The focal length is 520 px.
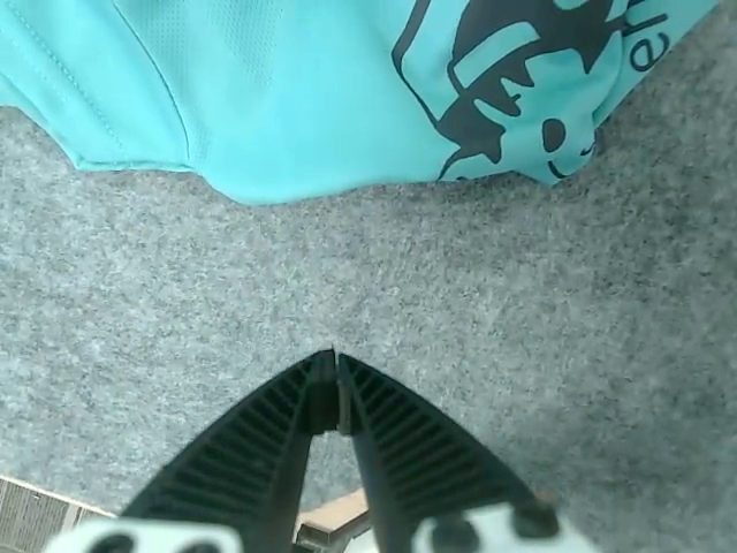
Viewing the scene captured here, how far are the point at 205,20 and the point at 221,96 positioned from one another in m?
0.025

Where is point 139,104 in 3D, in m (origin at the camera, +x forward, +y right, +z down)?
(0.184, -0.080, -0.061)

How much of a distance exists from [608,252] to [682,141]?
4.9 centimetres

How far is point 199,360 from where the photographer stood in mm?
228

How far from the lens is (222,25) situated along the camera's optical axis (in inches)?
6.16

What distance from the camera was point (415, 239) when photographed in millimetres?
210

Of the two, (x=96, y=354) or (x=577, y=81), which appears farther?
(x=96, y=354)

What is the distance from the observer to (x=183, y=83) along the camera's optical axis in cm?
17.4

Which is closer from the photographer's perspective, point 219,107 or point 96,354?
point 219,107

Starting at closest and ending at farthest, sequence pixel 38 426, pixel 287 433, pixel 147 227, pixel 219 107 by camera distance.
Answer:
pixel 287 433 < pixel 219 107 < pixel 147 227 < pixel 38 426

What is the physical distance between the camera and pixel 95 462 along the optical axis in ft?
0.798

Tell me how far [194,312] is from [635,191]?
0.185 meters

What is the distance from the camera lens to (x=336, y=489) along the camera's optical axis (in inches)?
9.58

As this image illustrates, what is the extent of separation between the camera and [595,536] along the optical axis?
25.3 cm

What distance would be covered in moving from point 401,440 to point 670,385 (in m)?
0.185

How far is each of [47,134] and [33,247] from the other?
4.7cm

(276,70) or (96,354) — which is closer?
(276,70)

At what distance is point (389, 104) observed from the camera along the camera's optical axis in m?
0.162

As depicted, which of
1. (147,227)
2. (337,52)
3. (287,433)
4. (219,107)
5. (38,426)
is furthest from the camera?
(38,426)

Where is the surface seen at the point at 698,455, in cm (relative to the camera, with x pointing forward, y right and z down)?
(23.9, 15.3, 8.2)

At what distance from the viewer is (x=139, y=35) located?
158 mm

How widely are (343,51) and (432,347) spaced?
0.405ft

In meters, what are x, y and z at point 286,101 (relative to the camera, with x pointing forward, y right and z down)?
(0.163, -0.025, -0.055)
